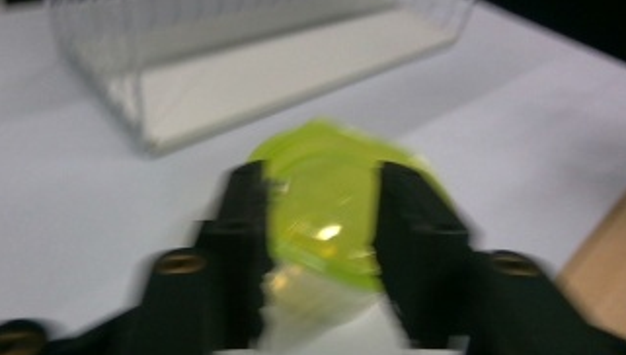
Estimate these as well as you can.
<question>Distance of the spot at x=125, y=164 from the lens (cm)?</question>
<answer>About 28.0 cm.</answer>
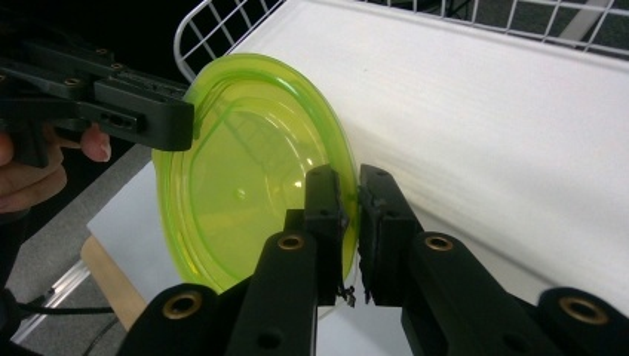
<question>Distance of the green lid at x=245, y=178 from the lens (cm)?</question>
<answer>About 16.3 cm.</answer>
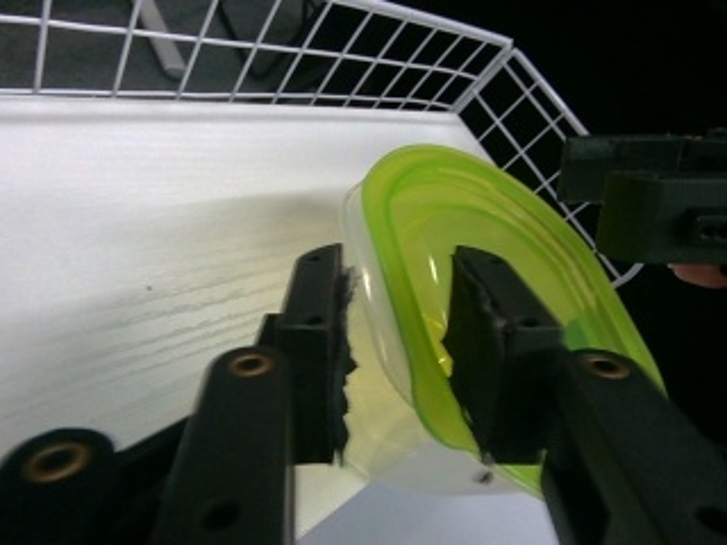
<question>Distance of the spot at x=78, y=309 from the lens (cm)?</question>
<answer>About 12.7 cm.</answer>
